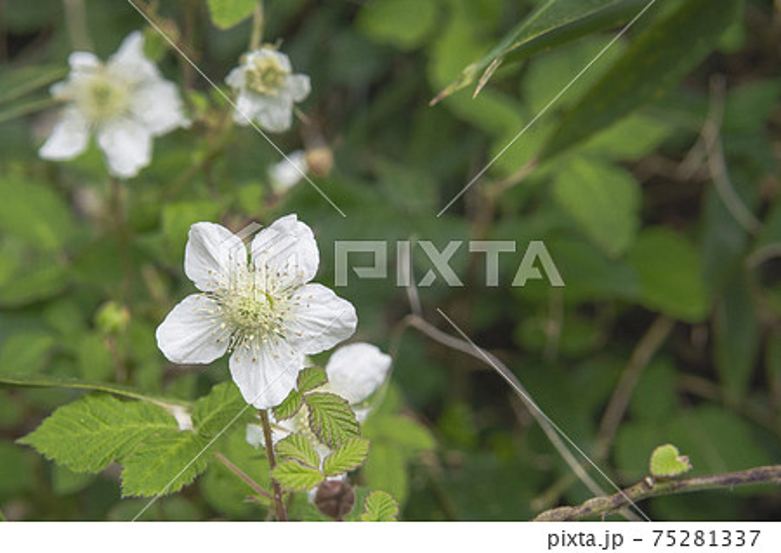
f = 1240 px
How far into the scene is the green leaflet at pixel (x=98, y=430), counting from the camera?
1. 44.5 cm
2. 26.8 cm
2
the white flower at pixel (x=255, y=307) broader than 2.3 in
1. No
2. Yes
1
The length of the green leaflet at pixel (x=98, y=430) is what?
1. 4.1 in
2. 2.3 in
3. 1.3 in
3
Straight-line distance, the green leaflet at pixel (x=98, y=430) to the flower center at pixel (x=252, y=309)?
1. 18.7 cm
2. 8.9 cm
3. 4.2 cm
3
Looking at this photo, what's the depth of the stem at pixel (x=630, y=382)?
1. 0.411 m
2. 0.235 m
1
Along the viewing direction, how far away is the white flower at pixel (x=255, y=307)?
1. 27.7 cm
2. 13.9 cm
1
